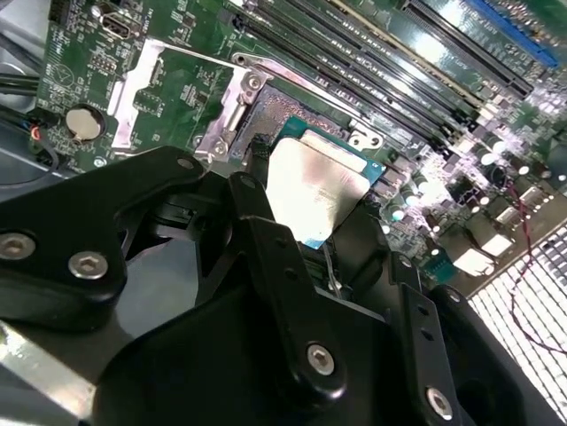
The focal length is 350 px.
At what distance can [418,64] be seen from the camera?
0.628ft

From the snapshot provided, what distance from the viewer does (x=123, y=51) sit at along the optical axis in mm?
192

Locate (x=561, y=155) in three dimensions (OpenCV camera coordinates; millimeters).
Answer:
(175, -35, 218)

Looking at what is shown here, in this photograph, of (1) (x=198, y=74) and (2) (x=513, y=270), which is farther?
(2) (x=513, y=270)

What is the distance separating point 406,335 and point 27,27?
0.250m

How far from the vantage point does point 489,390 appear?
86mm

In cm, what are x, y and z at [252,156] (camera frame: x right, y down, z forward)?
(-1.1, -2.0, 13.1)

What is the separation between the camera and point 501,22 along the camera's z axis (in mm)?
177

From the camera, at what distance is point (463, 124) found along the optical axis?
0.652ft

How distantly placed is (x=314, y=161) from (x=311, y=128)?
1.3cm

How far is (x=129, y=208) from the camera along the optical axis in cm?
8.0

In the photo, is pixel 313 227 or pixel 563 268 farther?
pixel 563 268

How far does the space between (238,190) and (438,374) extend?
0.068m

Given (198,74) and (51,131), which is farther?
(51,131)

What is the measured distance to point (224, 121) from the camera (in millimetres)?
208

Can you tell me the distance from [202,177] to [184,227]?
16 millimetres

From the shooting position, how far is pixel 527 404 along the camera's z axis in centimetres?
7.9
